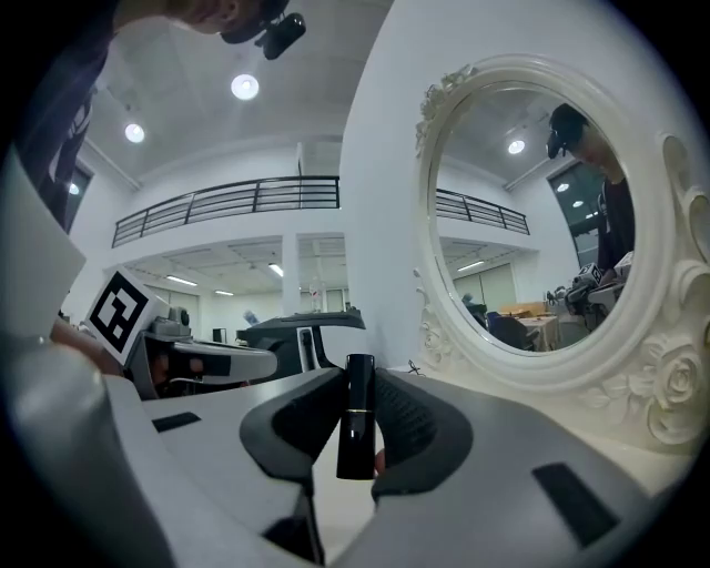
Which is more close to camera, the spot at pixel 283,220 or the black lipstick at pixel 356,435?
The black lipstick at pixel 356,435

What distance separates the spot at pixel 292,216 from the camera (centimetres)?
251.8 cm

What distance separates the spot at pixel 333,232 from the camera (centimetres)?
259.8 cm

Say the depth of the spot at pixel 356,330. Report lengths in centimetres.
85.7 cm

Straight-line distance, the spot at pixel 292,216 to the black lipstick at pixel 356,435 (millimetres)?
2948 mm

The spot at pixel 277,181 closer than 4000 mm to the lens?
Yes

